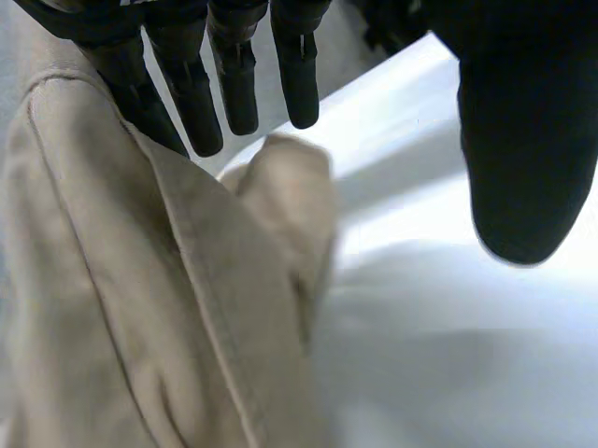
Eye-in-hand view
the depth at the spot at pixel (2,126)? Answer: 0.60 m
